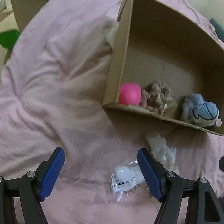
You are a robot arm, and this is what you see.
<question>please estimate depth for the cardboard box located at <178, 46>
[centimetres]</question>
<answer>22.7 centimetres</answer>
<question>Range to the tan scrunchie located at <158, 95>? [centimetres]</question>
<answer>20.6 centimetres</answer>
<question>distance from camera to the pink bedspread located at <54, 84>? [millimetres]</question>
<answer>188 millimetres</answer>
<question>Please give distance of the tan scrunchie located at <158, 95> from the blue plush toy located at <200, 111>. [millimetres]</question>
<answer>95 millimetres</answer>
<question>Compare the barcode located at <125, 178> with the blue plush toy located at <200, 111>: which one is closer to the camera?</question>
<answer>The barcode</answer>
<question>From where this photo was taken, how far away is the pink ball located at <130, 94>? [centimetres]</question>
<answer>17.9 centimetres</answer>
